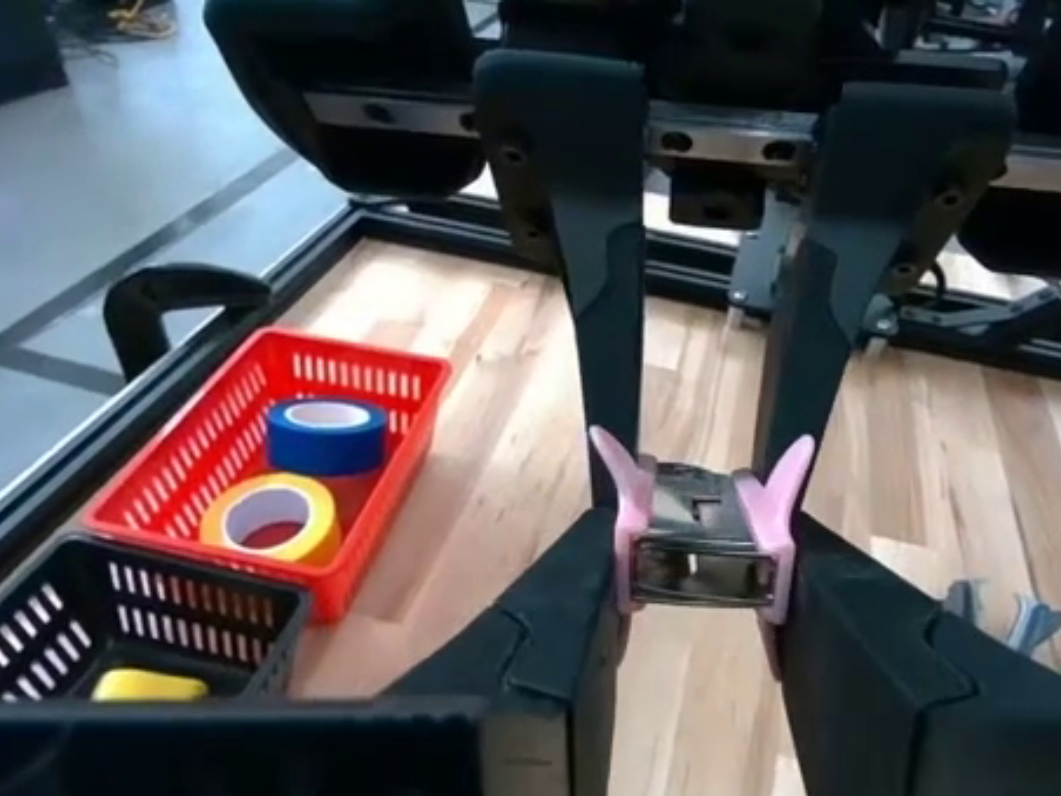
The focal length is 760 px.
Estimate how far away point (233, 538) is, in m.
0.366
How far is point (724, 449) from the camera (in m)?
0.479
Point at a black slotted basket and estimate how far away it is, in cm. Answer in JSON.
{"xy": [109, 606], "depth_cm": 32.6}
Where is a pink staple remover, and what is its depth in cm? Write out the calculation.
Location: (703, 543)
Edge pixels: (613, 547), (793, 555)
Apparent span = sqrt((793 - 613)**2 + (555 - 547)**2) = 180 px
Real span ~ 2.2 cm
Depth = focal length * real span / apparent span = 760 * 2.2 / 180 = 9.3 cm
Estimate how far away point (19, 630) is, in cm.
29.4
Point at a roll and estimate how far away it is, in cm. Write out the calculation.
Location: (327, 433)
Edge pixels: (266, 437), (386, 437)
Apparent span = 386 - 266 = 120 px
Real span ~ 5.9 cm
Depth = focal length * real span / apparent span = 760 * 5.9 / 120 = 37.4 cm
